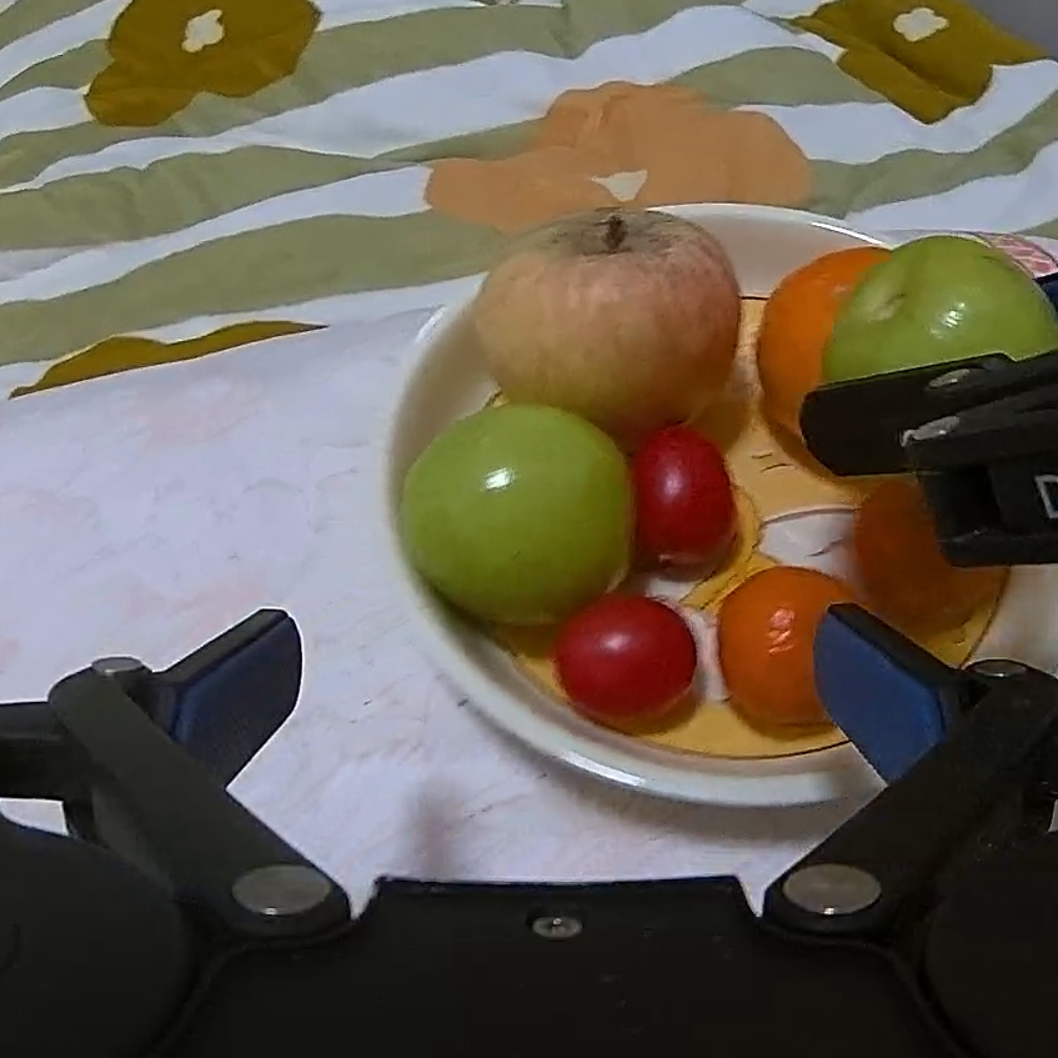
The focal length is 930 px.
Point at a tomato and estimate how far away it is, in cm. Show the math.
Position in the image: (623, 656)
Opposite edges: (555, 659), (696, 659)
Apparent size = 696 - 555 = 141 px
True size ≈ 3.2 cm
Depth = focal length · true size / apparent size = 930 · 3.2 / 141 = 21.1 cm
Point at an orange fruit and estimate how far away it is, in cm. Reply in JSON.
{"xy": [770, 616], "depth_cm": 20.3}
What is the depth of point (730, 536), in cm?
24.4
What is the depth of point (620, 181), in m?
0.666
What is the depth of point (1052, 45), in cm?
97.9
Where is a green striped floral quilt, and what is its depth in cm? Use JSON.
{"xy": [75, 176], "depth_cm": 70.5}
